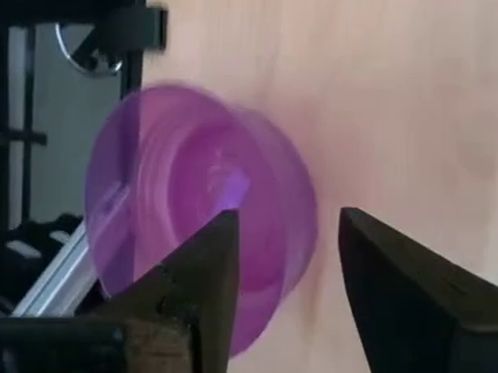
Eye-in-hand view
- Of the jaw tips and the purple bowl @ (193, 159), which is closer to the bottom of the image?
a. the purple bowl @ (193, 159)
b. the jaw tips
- b
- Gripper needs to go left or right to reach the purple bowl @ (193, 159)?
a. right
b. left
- b
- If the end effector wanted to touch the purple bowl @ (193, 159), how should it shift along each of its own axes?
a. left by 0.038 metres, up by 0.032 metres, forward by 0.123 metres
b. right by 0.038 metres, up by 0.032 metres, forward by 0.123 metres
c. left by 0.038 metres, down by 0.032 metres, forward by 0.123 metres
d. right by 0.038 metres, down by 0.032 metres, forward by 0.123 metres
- c
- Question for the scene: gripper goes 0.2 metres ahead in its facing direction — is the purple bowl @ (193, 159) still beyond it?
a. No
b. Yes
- a
